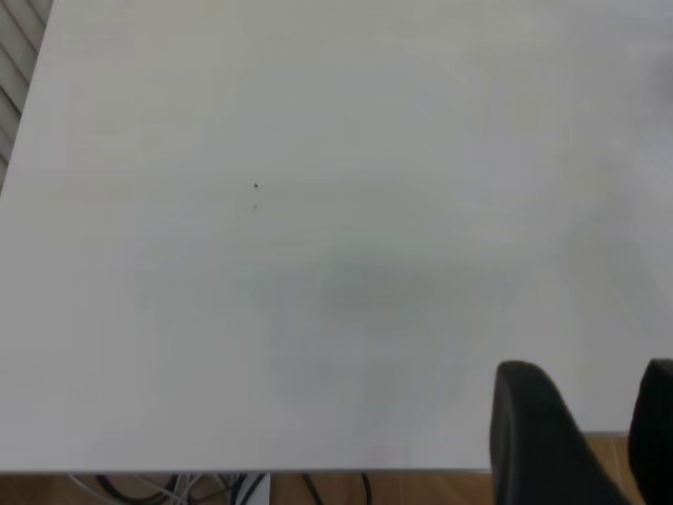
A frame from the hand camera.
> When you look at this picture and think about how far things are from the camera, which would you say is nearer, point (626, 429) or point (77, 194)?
Point (626, 429).
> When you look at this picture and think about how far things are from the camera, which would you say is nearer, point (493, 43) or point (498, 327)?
Point (498, 327).
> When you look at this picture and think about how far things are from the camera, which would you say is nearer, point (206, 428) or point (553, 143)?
Point (206, 428).
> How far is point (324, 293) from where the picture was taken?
Around 50.9 centimeters.
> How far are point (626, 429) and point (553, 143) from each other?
Around 24.9 centimeters.
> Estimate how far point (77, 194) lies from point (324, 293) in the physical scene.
Around 23.2 centimeters.
